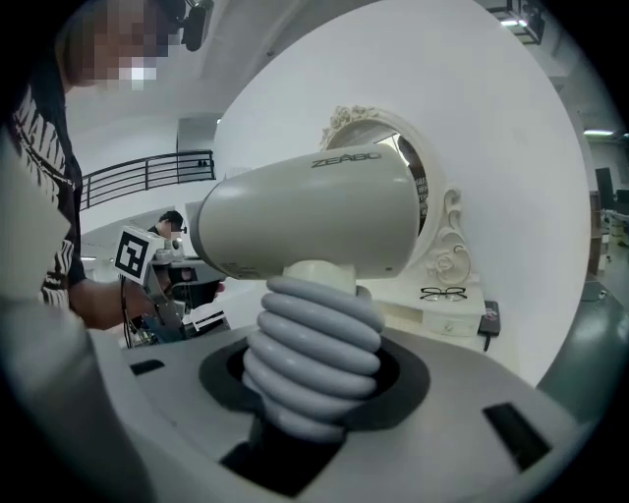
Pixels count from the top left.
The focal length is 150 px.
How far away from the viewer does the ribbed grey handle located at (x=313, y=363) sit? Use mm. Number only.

56

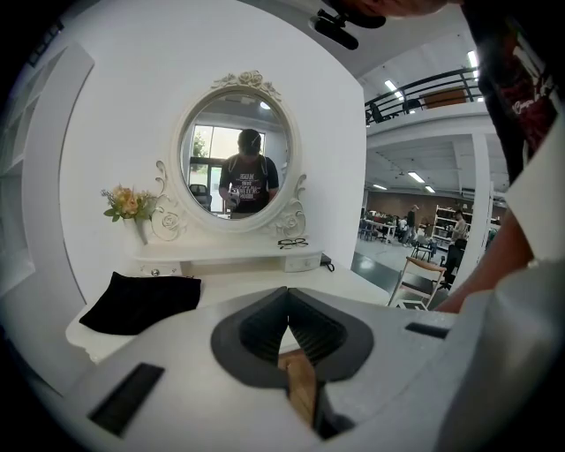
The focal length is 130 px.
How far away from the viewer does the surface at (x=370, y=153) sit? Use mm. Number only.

2766

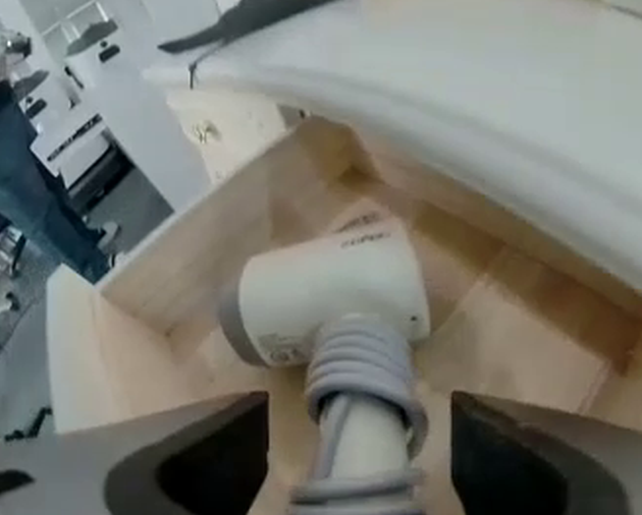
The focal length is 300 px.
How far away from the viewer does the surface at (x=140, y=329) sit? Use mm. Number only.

226

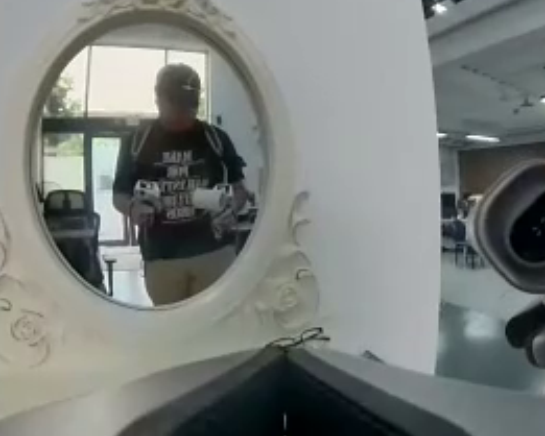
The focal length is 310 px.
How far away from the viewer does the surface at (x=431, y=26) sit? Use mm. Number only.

2654

